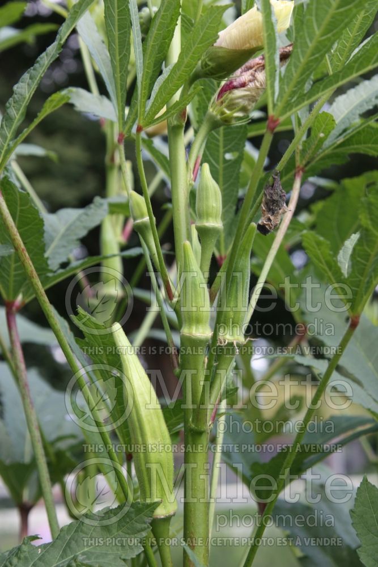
Looking at this picture, how long is the ridged okra pod seen at (147, 432)? I need it in centimeters.
about 10.0 cm
what depth is the ridged okra pod seen at (147, 432) at
I need it in centimeters.
about 44.0 cm
